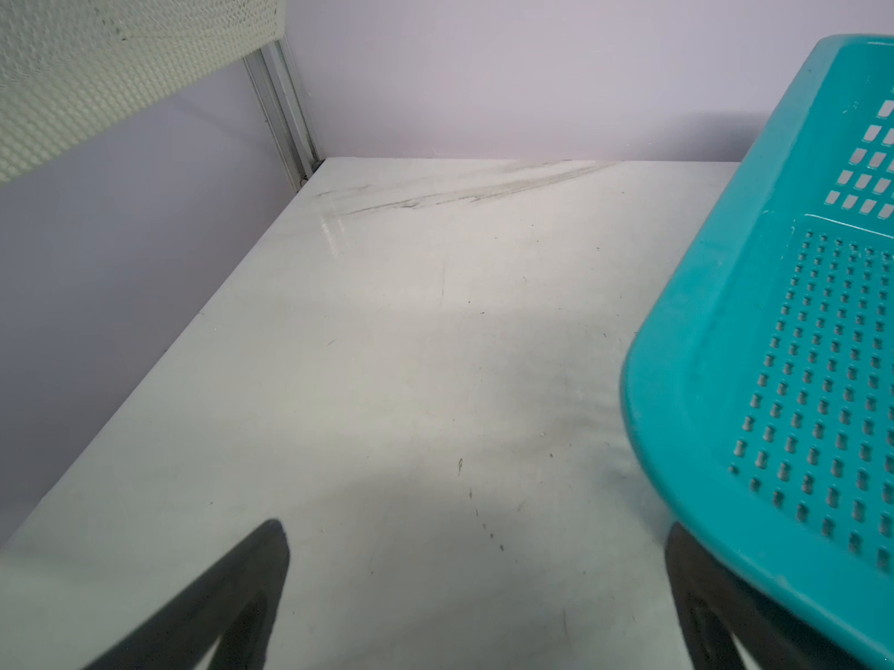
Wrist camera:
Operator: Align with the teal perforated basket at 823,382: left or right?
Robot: right
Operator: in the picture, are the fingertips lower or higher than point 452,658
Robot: higher
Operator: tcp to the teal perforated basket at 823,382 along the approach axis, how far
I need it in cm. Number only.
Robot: 10.1
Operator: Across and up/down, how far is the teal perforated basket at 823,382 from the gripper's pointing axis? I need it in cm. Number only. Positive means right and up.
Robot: [18.1, -2.3]
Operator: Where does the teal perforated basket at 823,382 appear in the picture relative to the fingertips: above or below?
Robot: above
